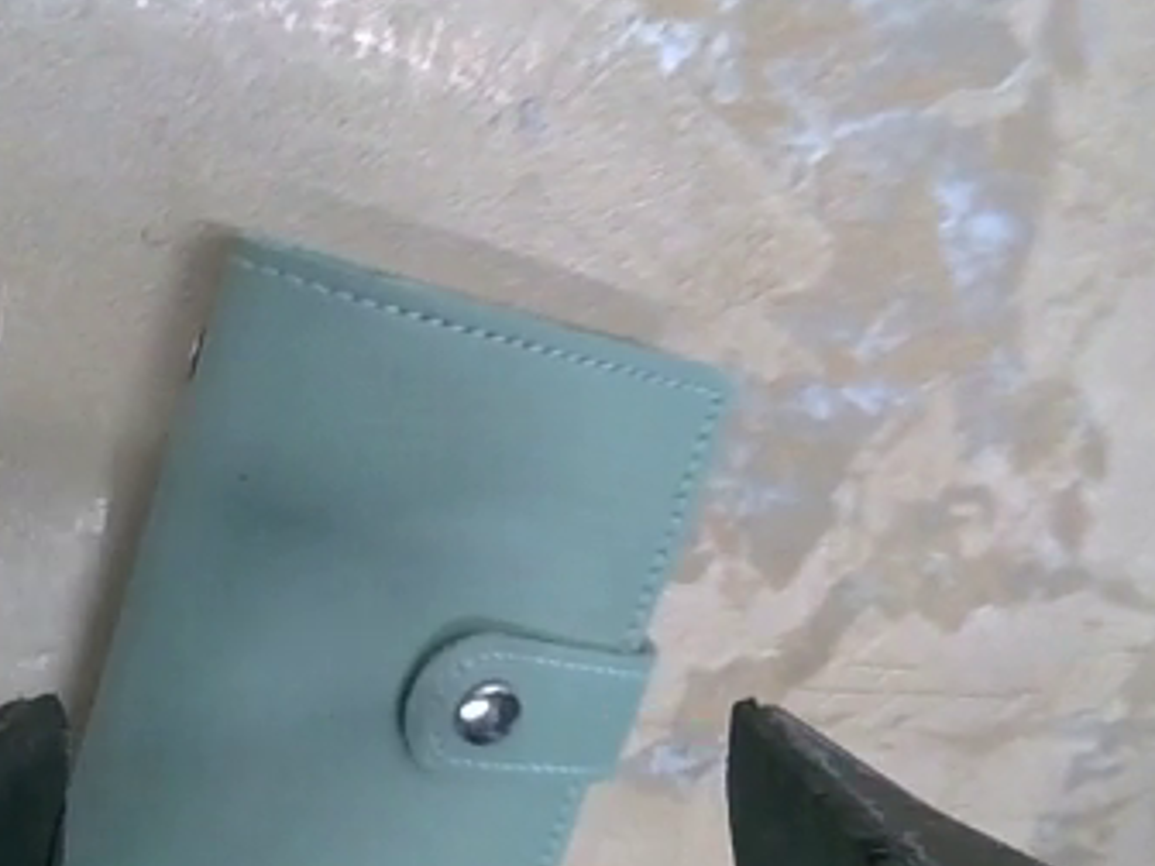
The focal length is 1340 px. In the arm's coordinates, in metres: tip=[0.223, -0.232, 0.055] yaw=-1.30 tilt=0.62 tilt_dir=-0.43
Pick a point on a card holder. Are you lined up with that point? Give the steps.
Card holder: pixel (424, 500)
Where the gripper would land if lowered straight down: (304, 624)
Error right in the image ~ 0.017 m
Error up in the image ~ 0.014 m
Image right, in the arm's axes = (cos(yaw), sin(yaw)) = (cos(-1.30), sin(-1.30)) = (0.267, -0.964)
Image up, in the arm's axes = (-sin(yaw), cos(yaw)) = (0.964, 0.267)
Move = error right * image right + error up * image up = 0.017 * (0.267, -0.964) + 0.014 * (0.964, 0.267) = (0.018, -0.013) m
New position = tip + move = (0.223, -0.232) + (0.018, -0.013) = (0.241, -0.245) m
Length of the move = sqrt(0.018**2 + (-0.013)**2) = 0.022 m
Lined up (within 0.02 m)? 0.022 >= 0.02, so no
